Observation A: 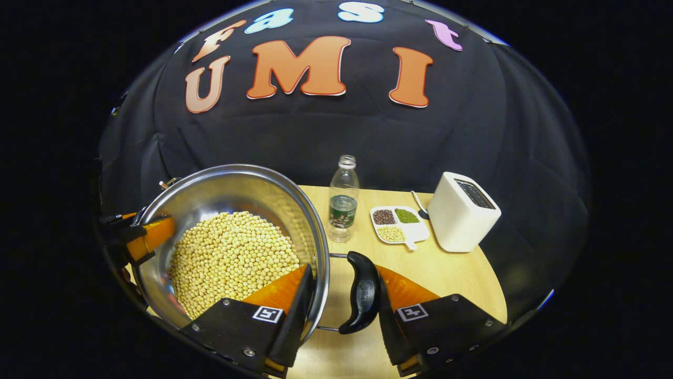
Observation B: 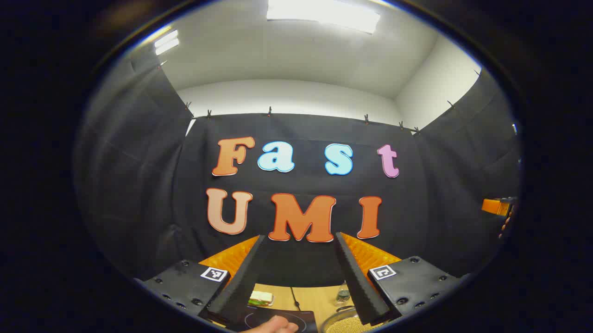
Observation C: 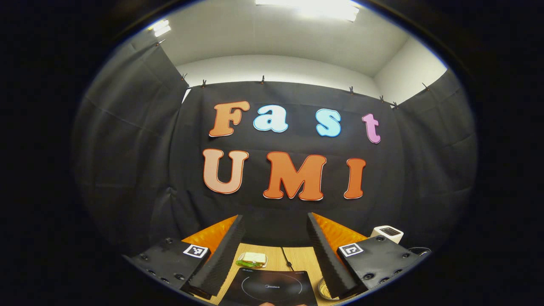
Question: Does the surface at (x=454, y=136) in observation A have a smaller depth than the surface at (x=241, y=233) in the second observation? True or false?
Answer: True

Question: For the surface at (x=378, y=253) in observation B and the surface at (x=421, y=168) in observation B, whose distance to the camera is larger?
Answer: The surface at (x=421, y=168) in observation B

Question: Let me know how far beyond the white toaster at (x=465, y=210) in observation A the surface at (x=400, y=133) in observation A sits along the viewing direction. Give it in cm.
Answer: ~30.4 centimeters

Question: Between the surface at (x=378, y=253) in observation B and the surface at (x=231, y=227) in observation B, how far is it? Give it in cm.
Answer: ~80.5 centimeters

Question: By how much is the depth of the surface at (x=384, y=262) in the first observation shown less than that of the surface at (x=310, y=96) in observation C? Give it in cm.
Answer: 50.5 centimeters

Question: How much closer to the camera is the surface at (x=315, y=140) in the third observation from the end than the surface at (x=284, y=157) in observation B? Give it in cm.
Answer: 21.6 centimeters

